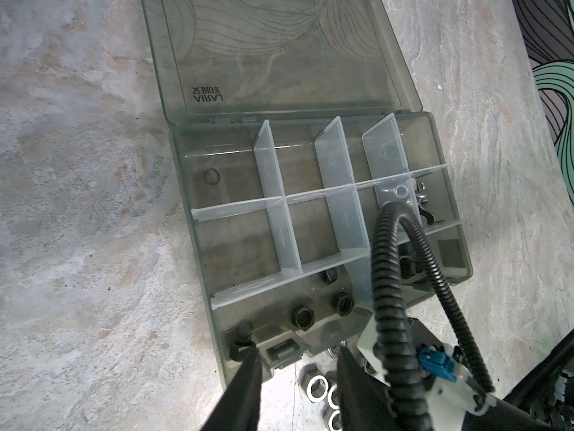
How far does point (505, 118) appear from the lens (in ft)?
1.43

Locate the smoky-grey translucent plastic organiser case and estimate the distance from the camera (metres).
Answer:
(276, 56), 0.287 metres

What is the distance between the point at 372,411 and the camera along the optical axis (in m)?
0.06

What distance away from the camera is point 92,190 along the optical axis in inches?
8.29

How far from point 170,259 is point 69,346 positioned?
0.09 metres

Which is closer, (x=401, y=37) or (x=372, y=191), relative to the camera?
(x=372, y=191)

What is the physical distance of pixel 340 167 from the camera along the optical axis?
0.24 meters

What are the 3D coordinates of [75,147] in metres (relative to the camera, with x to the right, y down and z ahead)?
(-0.174, -0.052, 0.211)

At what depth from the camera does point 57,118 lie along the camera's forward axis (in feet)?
0.69

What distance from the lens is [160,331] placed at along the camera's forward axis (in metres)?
0.21

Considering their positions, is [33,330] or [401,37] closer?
[33,330]

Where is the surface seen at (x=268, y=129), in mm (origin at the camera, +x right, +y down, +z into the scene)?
(-15, -67, 206)

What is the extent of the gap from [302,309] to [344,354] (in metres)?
0.16

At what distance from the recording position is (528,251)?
40.3cm

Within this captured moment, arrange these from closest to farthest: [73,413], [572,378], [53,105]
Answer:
[73,413] < [53,105] < [572,378]

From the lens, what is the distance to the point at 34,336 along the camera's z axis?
18.5cm

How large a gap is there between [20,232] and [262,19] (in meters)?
0.30

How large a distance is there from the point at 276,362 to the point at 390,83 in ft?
1.18
